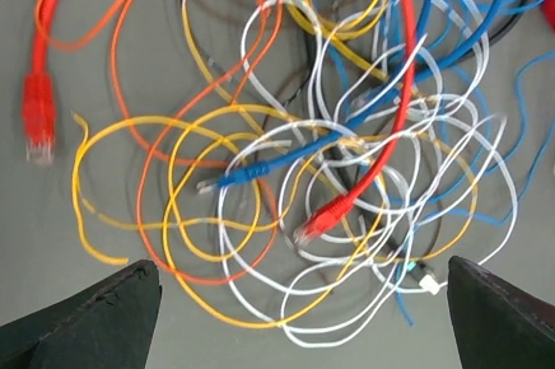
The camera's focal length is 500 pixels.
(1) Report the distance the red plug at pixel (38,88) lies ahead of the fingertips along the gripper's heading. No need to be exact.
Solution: 12 cm
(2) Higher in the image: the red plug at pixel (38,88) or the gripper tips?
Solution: the red plug at pixel (38,88)
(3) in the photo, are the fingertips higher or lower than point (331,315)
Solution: higher
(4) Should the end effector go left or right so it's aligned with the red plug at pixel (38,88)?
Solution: left
